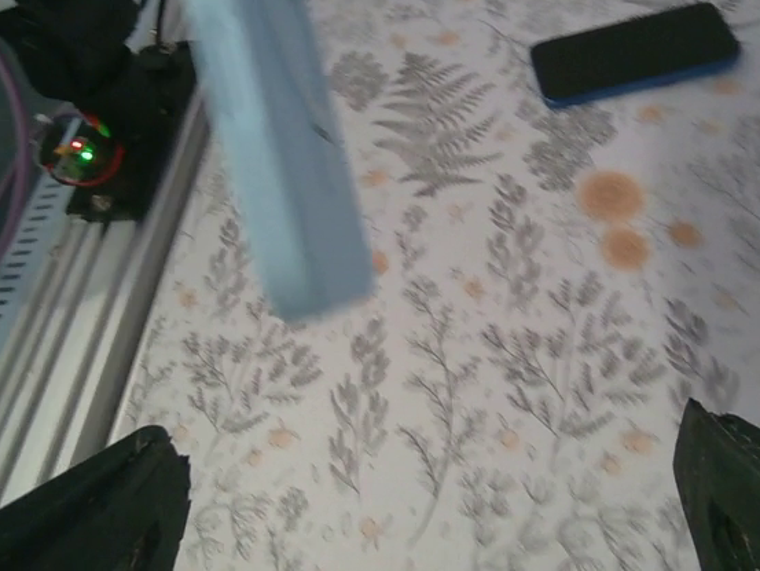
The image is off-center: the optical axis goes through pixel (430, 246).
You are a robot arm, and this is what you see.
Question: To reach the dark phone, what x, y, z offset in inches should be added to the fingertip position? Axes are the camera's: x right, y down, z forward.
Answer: [6.5, -7.1, 13.7]

